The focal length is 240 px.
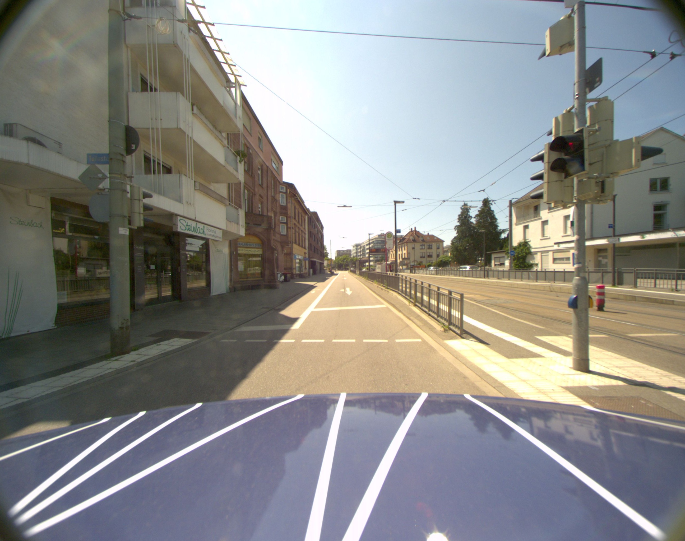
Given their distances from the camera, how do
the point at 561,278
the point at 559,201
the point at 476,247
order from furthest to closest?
the point at 476,247 > the point at 561,278 > the point at 559,201

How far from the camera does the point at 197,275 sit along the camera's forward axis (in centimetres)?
1253

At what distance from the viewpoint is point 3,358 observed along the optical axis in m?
4.58

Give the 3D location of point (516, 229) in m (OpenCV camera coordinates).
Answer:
(24.65, -6.27, 34.30)

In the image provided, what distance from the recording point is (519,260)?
33308 millimetres

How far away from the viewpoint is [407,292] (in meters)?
9.33

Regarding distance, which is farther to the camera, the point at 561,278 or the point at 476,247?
the point at 476,247

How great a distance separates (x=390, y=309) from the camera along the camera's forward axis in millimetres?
9179

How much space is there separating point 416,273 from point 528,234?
15913 mm

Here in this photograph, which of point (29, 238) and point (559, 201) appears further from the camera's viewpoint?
point (29, 238)

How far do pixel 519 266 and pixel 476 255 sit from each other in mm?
24097

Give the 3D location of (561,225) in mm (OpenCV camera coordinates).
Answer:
(24641, -5343, 27183)

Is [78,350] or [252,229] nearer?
[78,350]

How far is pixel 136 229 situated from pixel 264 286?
43.2 feet

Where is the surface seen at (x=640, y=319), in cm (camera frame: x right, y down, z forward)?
(840, 131, 681)

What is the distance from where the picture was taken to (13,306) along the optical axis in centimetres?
519

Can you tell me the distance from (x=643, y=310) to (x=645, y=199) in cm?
2542

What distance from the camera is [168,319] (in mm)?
8015

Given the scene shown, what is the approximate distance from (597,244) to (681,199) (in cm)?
857

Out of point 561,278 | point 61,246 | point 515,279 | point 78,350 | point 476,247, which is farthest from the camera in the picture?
point 476,247

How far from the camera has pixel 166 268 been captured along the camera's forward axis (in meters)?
10.4

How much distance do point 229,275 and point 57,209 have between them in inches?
365

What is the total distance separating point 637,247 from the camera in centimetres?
2320
